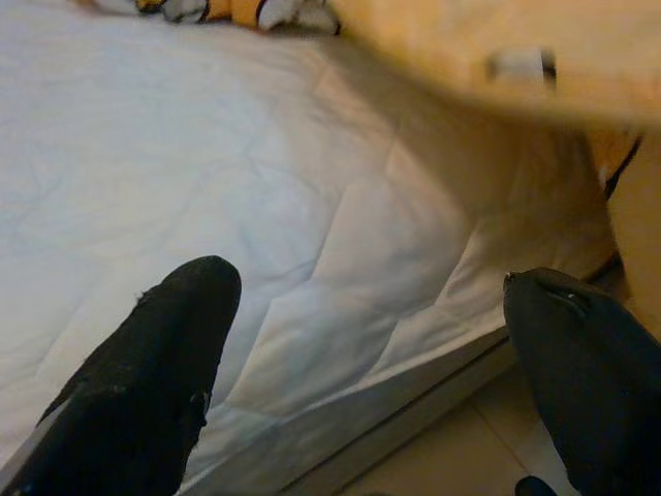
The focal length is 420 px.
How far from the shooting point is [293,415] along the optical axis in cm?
34.4

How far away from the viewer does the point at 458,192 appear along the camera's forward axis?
1.192 feet

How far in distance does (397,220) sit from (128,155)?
9.72 inches

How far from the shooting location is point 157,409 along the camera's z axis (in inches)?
2.49

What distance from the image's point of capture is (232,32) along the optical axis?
49.8cm

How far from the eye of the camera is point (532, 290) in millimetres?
91

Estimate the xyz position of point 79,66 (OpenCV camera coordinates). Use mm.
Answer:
(-285, -212, 470)

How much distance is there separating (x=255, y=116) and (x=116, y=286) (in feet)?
0.666

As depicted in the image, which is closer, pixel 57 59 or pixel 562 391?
pixel 562 391

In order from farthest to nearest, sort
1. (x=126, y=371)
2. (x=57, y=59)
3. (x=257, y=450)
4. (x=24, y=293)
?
(x=57, y=59) → (x=257, y=450) → (x=24, y=293) → (x=126, y=371)

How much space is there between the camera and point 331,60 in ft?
1.488

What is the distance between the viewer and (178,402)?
0.225ft

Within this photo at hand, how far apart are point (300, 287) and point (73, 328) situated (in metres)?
0.158

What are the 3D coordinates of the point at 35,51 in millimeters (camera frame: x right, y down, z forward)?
(-351, -241, 494)

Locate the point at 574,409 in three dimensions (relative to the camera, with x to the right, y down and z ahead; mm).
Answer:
(42, 27, 72)

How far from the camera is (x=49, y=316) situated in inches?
11.35

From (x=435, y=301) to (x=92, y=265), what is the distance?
27.5 centimetres

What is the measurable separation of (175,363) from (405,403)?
0.500 m

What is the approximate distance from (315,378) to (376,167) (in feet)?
0.602

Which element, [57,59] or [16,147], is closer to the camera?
[16,147]

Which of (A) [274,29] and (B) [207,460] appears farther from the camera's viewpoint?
(A) [274,29]

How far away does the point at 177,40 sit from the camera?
493 millimetres

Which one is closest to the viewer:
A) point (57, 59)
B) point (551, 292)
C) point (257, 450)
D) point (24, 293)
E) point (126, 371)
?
point (126, 371)
